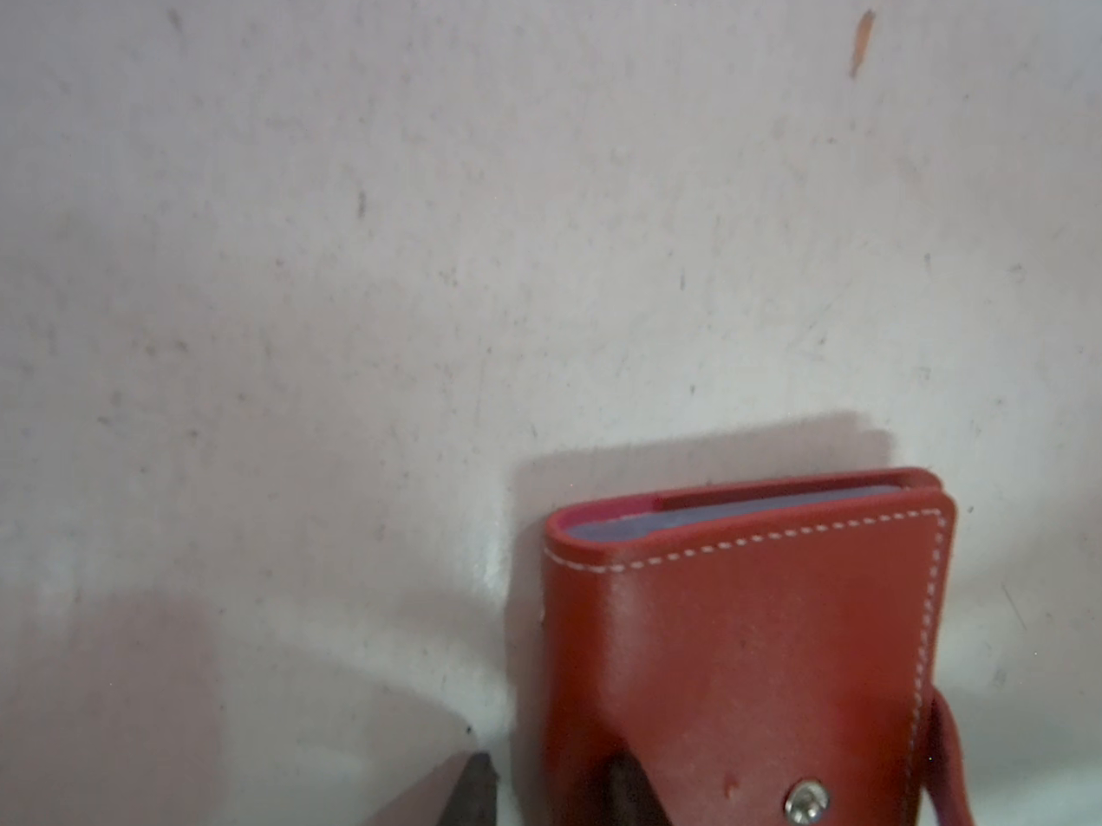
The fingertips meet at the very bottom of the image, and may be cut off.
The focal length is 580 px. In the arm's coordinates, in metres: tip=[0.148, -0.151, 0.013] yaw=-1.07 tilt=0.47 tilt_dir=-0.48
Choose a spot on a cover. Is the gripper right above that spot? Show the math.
Cover: pixel (747, 671)
Going straight down, the gripper lands at: (546, 798)
Offset right in the picture: about 0.031 m
Offset up in the picture: about 0.019 m
Picture right, in the arm's axes = (cos(yaw), sin(yaw)) = (cos(-1.07), sin(-1.07)) = (0.480, -0.877)
Picture up, in the arm's axes = (-sin(yaw), cos(yaw)) = (0.877, 0.480)
Move = offset right * picture right + offset up * picture up = 0.031 * (0.480, -0.877) + 0.019 * (0.877, 0.480) = (0.032, -0.018) m
Target = tip + move = (0.148, -0.151) + (0.032, -0.018) = (0.180, -0.169) m
Distance to move = sqrt(0.032^2 + (-0.018)^2) = 0.037 m
Lined up (within 0.02 m)? 0.037 >= 0.02, so no
